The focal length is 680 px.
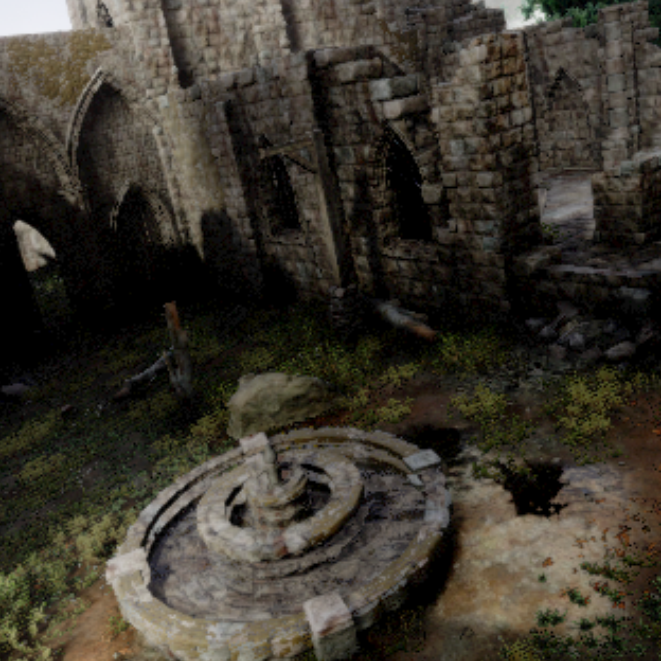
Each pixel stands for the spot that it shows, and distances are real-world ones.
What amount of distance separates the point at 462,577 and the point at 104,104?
21.0 m

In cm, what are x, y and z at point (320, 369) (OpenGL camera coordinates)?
(-19, -74, -1378)

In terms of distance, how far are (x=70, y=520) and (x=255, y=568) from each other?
4.18 meters

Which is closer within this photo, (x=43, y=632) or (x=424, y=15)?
(x=43, y=632)

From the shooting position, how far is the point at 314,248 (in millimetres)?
18752

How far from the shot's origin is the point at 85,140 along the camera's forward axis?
2287 cm

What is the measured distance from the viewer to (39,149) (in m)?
21.9

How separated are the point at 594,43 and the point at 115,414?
2206cm

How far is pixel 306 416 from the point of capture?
12.2 m

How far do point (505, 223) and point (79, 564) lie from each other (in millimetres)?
9513

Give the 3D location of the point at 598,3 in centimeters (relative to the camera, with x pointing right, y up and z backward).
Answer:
(1486, 1824, -3618)

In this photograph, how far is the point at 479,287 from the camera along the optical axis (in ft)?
46.9

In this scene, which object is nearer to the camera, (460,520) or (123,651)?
(123,651)

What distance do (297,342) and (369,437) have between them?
21.9 ft

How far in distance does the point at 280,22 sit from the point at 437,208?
51.0 feet

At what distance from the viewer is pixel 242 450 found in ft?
33.8

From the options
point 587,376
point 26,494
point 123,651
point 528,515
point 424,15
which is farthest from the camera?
point 424,15

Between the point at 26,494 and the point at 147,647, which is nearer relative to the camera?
the point at 147,647

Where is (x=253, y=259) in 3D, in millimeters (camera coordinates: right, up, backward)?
(-2509, 2384, -21912)

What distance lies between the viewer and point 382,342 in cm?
1513

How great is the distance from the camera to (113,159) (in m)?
23.6

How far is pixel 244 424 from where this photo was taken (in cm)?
1210

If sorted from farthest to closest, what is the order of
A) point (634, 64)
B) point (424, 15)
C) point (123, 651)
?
point (424, 15) → point (634, 64) → point (123, 651)
